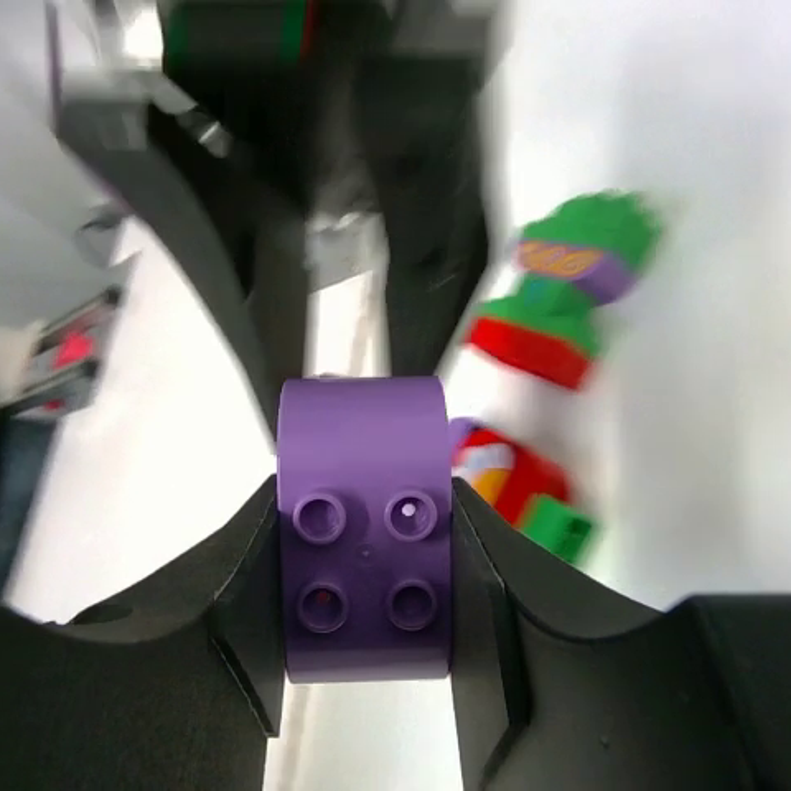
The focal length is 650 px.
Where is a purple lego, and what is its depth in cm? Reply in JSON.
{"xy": [363, 444], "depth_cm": 11.8}
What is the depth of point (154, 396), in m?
0.717
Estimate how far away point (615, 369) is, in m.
0.328
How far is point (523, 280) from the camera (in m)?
0.351
